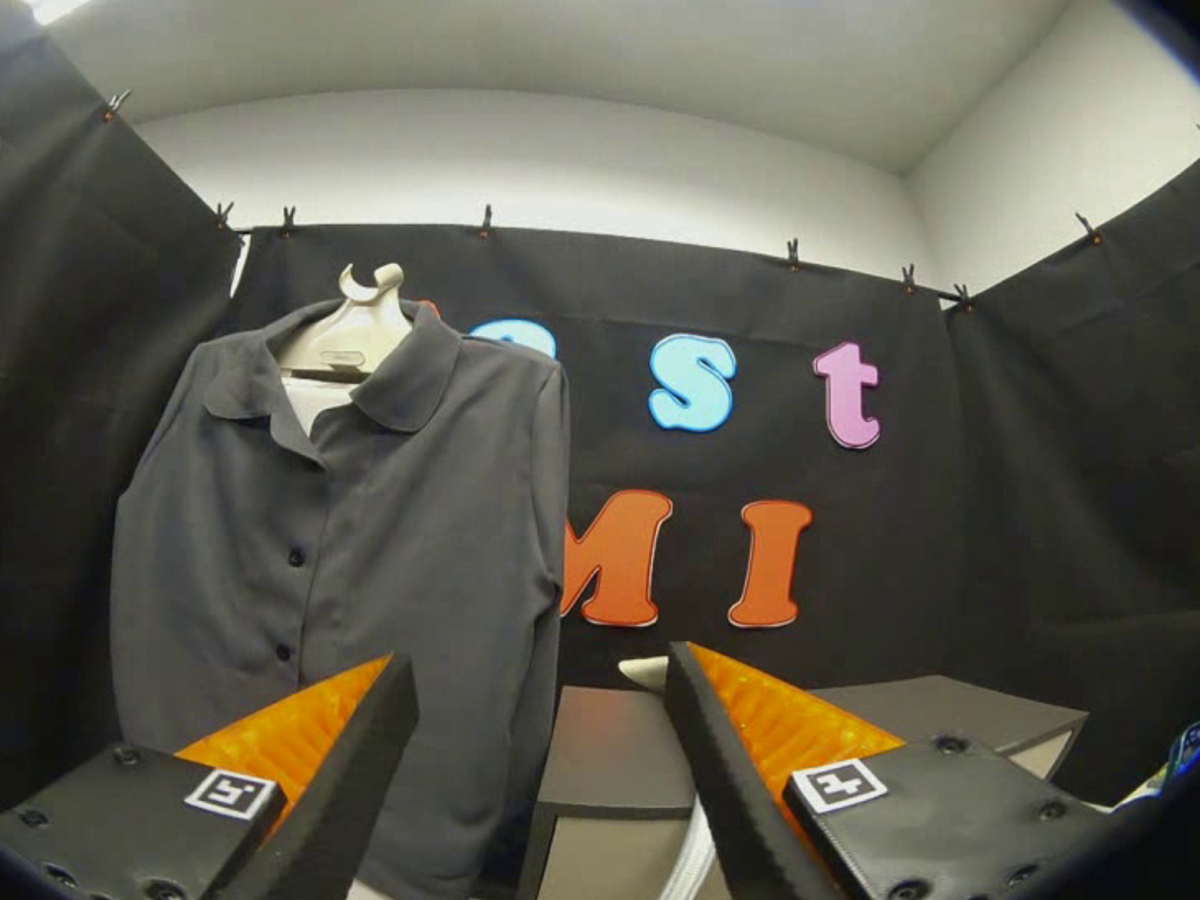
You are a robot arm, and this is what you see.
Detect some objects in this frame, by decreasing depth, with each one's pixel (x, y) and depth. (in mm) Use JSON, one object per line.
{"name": "pink letter", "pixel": [846, 375], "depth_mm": 1208}
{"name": "light blue letter", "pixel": [694, 373], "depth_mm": 1206}
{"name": "orange letter", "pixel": [775, 526], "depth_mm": 1113}
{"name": "orange letter", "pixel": [620, 544], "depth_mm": 1109}
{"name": "white clothes hanger", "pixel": [351, 342], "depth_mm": 529}

